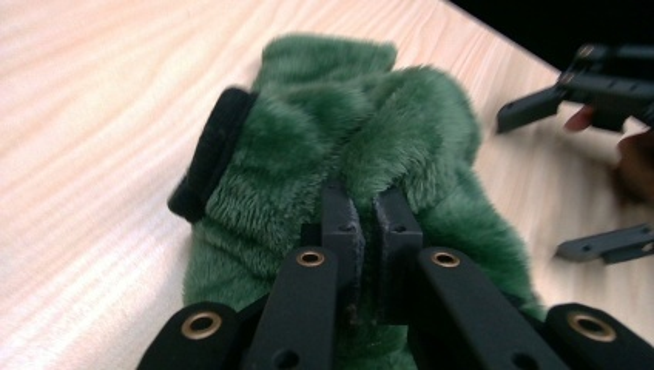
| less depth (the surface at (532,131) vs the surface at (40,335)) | The surface at (40,335) |
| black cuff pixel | (210,154) |
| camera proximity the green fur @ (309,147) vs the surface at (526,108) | The green fur @ (309,147) |
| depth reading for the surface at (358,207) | 9.5 centimeters |
